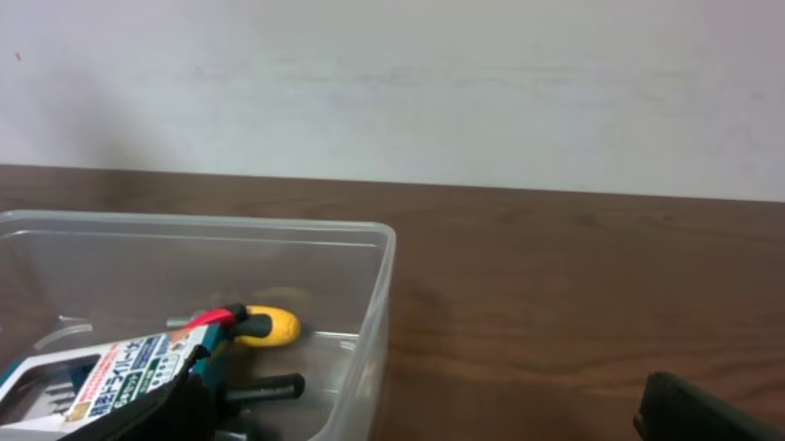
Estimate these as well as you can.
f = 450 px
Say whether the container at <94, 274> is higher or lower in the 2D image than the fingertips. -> higher
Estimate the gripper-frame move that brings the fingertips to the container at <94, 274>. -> 26.4 centimetres left, 9.7 centimetres down, 23.9 centimetres forward
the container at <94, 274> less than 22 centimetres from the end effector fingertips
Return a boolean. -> false
